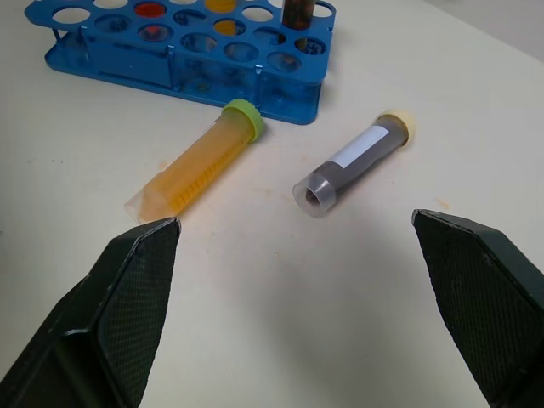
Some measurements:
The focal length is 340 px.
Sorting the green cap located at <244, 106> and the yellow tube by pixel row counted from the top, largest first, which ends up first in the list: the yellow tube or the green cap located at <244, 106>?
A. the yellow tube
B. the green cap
A. the yellow tube
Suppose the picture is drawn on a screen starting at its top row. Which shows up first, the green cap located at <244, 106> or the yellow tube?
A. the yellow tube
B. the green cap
B. the green cap
